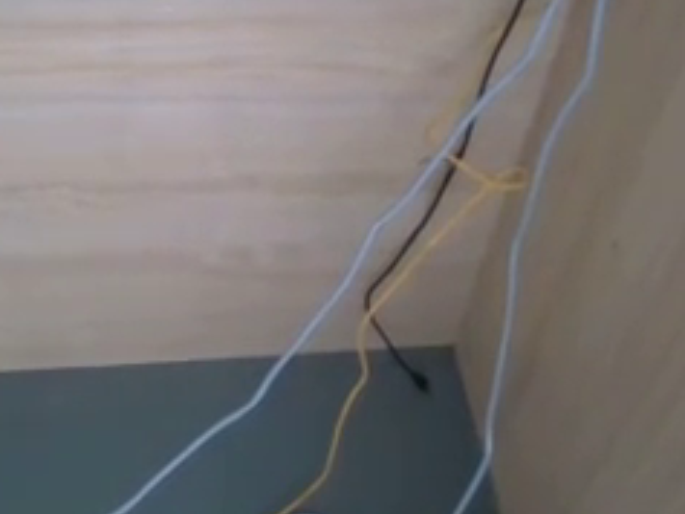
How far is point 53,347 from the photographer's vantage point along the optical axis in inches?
44.78

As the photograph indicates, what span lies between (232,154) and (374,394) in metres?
0.397

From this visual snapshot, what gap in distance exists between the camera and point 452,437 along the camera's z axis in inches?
46.61

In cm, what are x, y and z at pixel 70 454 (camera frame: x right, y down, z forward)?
(-31.9, 23.2, 109.8)

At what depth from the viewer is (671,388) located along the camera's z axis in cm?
77.9

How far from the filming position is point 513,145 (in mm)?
1000

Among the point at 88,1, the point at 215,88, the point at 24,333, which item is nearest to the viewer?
the point at 88,1

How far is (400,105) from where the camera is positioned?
37.15 inches

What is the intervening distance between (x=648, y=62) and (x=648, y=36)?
0.067 feet

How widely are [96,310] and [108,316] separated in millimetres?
16

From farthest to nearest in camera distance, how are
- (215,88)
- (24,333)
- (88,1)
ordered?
(24,333), (215,88), (88,1)

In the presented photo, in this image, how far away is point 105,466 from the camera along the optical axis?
1098mm

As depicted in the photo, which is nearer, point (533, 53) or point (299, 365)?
point (533, 53)

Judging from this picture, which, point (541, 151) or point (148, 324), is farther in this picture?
point (148, 324)

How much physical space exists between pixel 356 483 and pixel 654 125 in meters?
0.566

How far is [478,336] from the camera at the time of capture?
115.8 centimetres

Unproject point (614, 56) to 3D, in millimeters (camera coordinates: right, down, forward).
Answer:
(226, -168, 820)

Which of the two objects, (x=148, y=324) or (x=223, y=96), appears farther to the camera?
(x=148, y=324)

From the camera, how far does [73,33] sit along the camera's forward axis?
31.85 inches

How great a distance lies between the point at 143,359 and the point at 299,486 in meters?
0.248

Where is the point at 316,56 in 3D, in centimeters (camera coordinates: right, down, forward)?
(-2.8, -18.3, 87.8)

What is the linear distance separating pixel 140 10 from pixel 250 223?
297 millimetres

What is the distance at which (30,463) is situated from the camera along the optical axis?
1.085 m
